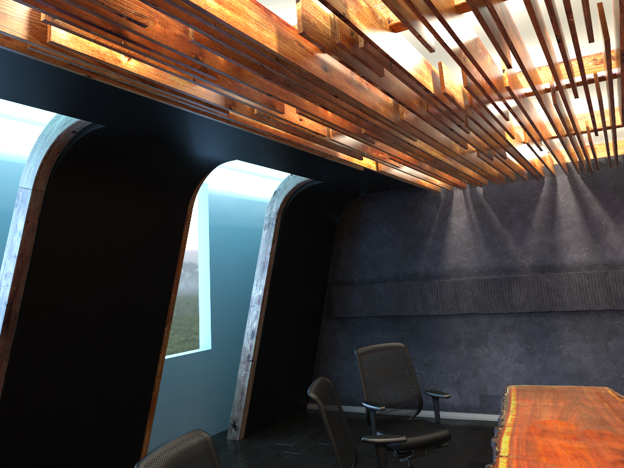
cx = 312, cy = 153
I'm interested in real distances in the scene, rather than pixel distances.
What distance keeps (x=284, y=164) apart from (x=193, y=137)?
1.40 metres

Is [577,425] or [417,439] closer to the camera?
[577,425]

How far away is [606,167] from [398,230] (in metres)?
2.79

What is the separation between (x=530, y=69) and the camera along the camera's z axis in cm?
318

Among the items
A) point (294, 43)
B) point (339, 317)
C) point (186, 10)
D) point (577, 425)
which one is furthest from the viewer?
point (339, 317)

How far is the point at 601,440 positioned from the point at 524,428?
0.47 meters

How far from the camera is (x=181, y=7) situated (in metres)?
2.09

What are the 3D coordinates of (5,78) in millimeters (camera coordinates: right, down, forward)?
(-1687, -412, 2939)

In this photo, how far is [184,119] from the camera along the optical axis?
3.85m

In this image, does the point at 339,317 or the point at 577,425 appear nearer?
the point at 577,425

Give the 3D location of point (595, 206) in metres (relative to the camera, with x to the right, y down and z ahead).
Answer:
(3.46, 0.64, 6.51)

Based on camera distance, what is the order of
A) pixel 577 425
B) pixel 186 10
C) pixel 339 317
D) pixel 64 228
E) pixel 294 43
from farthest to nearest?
pixel 339 317, pixel 64 228, pixel 577 425, pixel 294 43, pixel 186 10

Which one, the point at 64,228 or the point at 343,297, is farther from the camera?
the point at 343,297

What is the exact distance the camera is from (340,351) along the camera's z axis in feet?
25.7

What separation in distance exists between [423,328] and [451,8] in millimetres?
5762

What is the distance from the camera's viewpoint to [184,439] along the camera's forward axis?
91.8 inches

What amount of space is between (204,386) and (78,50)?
5651 mm

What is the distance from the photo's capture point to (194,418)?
6623mm

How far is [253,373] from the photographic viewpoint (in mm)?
6702

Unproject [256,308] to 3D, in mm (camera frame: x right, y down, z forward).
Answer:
(-704, 1946, 6745)

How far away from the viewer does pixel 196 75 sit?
108 inches

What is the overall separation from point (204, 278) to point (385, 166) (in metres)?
3.23

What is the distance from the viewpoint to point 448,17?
2.41 meters
